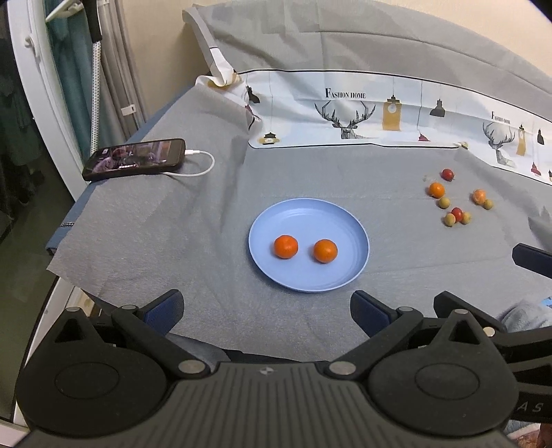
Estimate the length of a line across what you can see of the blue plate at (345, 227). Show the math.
Physical size ≈ 19.9 cm
Edges: (248, 245), (369, 245)
Apparent size = 369 - 248 = 121 px
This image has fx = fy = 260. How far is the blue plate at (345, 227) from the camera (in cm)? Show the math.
Depth = focal length · physical size / apparent size = 260 · 19.9 / 121 = 42.8 cm
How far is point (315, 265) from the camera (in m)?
0.400
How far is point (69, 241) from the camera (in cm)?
23.2
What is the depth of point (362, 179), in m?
0.559
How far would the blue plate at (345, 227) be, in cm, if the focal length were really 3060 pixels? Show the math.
Depth = focal length · physical size / apparent size = 3060 · 19.9 / 121 = 503.3 cm
